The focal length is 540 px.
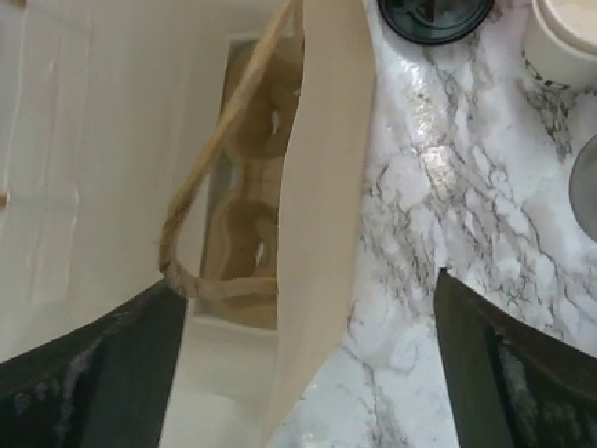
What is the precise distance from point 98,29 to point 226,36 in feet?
0.518

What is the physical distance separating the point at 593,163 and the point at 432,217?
12.1cm

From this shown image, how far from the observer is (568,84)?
368 mm

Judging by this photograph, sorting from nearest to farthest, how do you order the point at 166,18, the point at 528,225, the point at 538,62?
the point at 166,18 → the point at 538,62 → the point at 528,225

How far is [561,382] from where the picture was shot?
0.075m

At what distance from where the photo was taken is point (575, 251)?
39.7cm

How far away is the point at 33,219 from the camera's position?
22.7 cm

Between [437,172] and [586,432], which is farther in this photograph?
[437,172]

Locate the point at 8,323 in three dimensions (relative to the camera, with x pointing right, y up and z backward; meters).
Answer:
(-0.113, -0.039, -0.217)

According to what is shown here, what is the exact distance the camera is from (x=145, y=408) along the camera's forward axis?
0.396ft

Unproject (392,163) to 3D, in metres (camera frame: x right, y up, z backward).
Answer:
(0.075, 0.048, -0.429)

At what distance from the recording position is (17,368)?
0.298 feet

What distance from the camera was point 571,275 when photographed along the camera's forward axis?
39.8 cm

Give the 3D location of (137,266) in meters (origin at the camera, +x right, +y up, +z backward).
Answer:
(-0.089, -0.024, -0.305)

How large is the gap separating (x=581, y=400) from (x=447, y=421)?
0.380m

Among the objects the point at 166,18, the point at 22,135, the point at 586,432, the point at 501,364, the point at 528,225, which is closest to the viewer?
the point at 586,432

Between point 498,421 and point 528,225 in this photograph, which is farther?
point 528,225

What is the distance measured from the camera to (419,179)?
0.424 m

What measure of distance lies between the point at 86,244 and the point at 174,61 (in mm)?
130

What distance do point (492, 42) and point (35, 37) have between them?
0.332m

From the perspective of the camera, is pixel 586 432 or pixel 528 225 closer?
pixel 586 432

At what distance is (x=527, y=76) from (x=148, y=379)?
38.6 centimetres

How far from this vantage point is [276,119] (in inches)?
17.26
